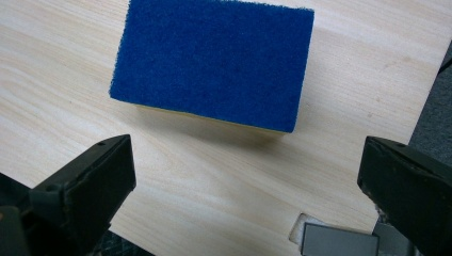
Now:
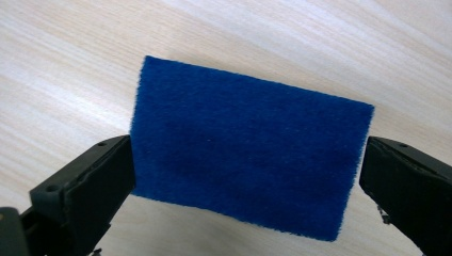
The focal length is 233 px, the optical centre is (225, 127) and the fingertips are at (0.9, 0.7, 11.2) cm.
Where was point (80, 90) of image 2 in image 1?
[88, 42]
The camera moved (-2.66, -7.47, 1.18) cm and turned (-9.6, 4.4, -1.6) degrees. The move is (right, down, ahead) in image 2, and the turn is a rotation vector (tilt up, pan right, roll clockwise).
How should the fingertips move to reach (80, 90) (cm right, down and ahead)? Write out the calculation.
Match in image 1: (88, 42)
Lens distortion: small
With the camera's turn undone = (88, 42) rotated by (9.6, -4.4, 1.6) degrees = (53, -16)
Shift in y = -16 - 90 = -106 px
Pixels from centre = -16 - 127 = -143 px
Depth = (focal length · move down - pixels from centre · move ahead) / shift = (233 · (-7.47) - (-143) · 1.18) / (-106) = (-1740.51 - (-168.74)) / (-106) = -1571.77 / (-106) = 14.8 cm
Right of the camera = (x - centre x) · depth / focal length = (80 - 225) · 14.8 / 233 = -9.2 cm
Down from the camera = (y - centre y) · depth / focal length = (90 - 127) · 14.8 / 233 = -2.4 cm
From the fingertips = (right, down, depth) - fingertips = (-9.2, -2.4, 14.8) - (0.9, 0.7, 11.2) = (-10.1, -3.1, 3.6) cm
Between the fingers? no
